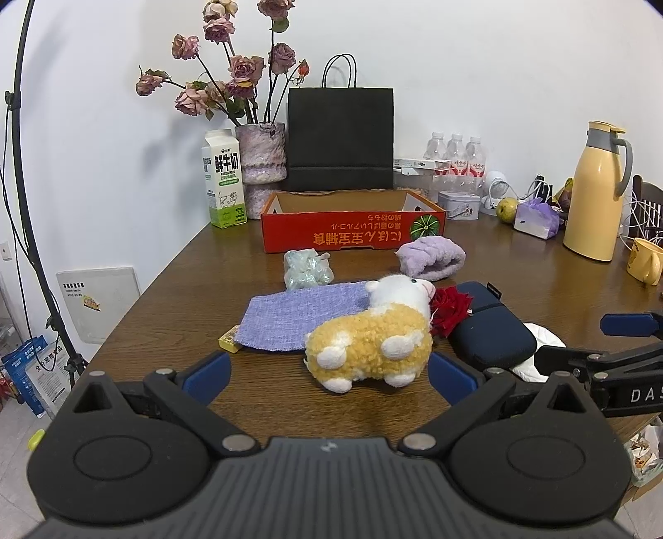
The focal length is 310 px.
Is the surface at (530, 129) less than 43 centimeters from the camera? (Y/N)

N

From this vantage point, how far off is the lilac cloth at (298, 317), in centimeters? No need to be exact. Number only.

33

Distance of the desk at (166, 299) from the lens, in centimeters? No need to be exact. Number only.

39

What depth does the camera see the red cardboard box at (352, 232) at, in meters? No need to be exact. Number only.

0.52

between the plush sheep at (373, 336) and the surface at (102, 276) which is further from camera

surface at (102, 276)

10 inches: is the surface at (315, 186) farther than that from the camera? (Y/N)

Y

